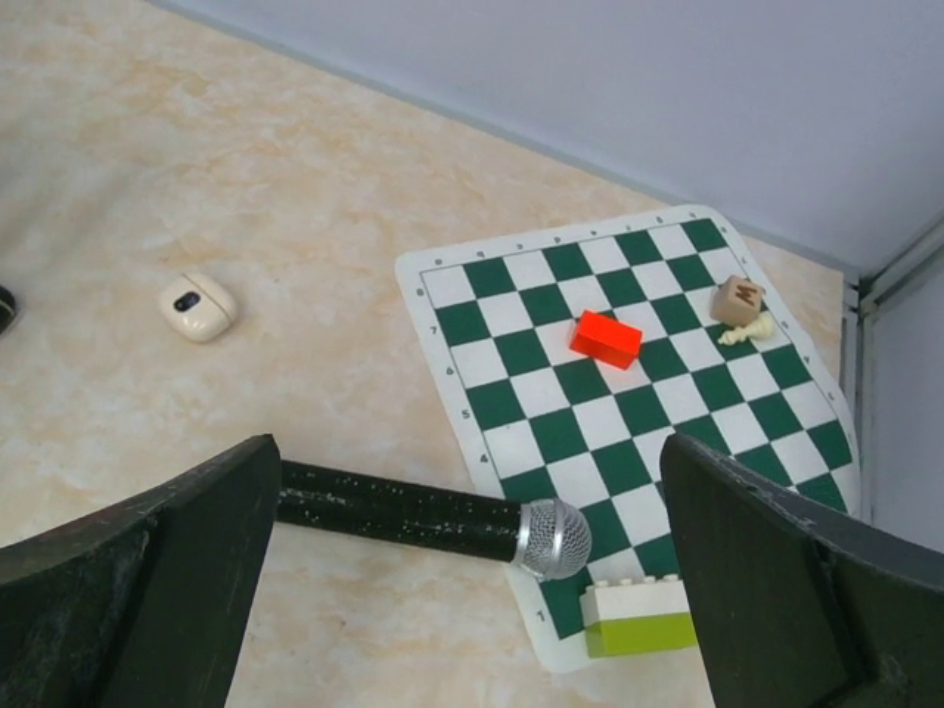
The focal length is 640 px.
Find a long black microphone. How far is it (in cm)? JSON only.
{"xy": [409, 509], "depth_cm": 39.9}
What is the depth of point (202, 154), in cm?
54.8
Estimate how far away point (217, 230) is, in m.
0.513
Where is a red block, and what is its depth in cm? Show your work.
Location: (606, 337)
Edge pixels: (574, 326), (639, 353)
Size in the image = sqrt((639 - 574)^2 + (353 - 326)^2) = 70 px
Actual size ≈ 5.5 cm
Depth = focal length * actual size / size in the image = 640 * 5.5 / 70 = 50.3 cm
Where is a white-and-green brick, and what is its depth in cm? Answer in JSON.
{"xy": [636, 617], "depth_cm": 39.2}
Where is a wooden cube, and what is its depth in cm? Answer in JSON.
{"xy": [741, 300], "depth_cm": 53.9}
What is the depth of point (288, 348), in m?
0.474
